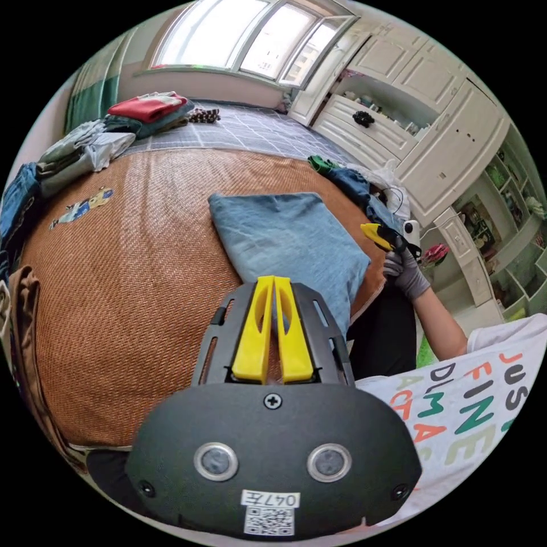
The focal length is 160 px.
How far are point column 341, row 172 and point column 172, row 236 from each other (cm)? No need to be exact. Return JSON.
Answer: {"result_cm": 128}
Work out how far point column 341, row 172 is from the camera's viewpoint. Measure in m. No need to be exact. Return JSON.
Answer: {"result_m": 1.05}
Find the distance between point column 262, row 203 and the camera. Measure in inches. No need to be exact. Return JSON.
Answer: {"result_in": 19}
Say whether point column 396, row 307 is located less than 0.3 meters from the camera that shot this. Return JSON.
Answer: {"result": false}
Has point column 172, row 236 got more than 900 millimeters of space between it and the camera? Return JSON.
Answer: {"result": false}
